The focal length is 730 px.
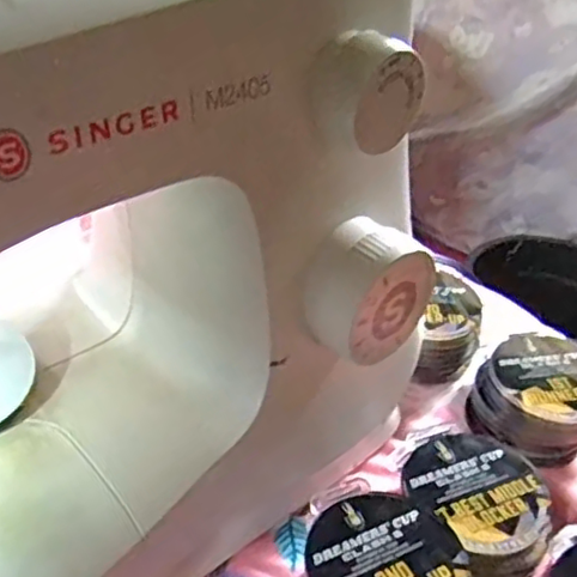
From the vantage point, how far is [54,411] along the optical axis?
1.118 feet

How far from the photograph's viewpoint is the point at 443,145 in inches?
65.71

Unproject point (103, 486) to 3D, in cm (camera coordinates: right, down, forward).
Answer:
(-8.1, 8.6, 31.6)

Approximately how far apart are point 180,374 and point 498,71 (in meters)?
1.353

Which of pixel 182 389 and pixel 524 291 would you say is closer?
pixel 182 389

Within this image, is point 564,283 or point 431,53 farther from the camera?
point 431,53

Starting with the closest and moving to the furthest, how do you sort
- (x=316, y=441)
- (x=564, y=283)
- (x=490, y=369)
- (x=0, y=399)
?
(x=0, y=399), (x=316, y=441), (x=490, y=369), (x=564, y=283)

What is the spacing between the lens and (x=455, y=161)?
1.668m

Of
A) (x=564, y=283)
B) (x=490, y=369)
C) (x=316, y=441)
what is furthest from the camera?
(x=564, y=283)

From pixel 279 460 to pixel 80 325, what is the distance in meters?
0.127

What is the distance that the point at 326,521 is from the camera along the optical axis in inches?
13.82

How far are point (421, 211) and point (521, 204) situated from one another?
266 millimetres

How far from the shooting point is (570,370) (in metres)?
0.451

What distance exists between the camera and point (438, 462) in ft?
1.308

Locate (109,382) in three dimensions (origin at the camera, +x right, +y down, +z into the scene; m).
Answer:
(-0.088, 0.046, 0.356)

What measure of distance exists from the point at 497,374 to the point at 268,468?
0.161m

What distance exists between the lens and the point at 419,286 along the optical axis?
1.150ft

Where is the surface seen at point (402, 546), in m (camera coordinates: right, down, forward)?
(0.054, 0.121, 0.343)

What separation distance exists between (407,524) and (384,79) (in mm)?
207

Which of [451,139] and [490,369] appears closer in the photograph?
[490,369]

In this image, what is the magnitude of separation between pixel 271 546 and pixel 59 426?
13.2cm

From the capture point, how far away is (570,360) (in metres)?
0.461

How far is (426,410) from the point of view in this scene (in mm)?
482
